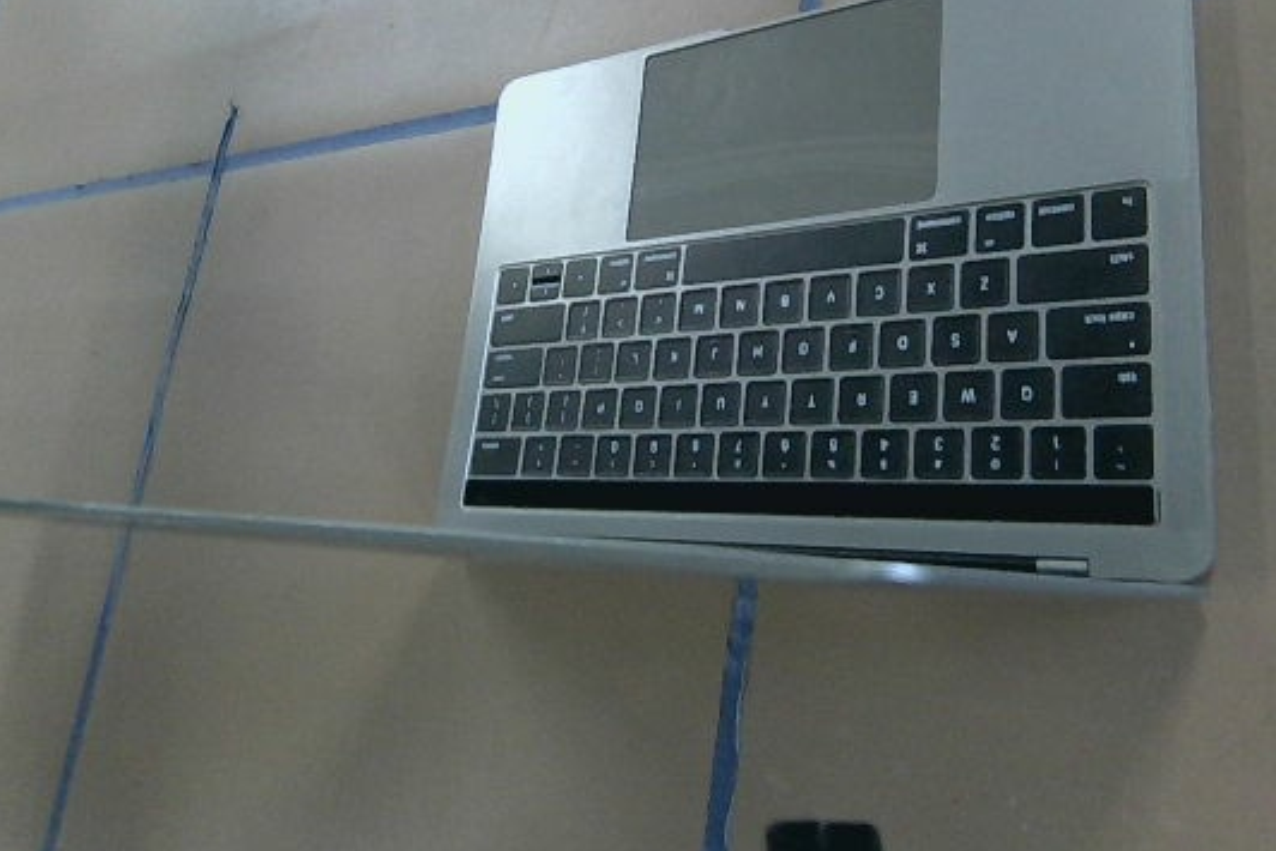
Width-wise, the laptop comes in at 210 millimeters.
To grasp the keyboard, the gripper must open about 104 millimeters.
The photo places the laptop at a depth of 393 millimeters.
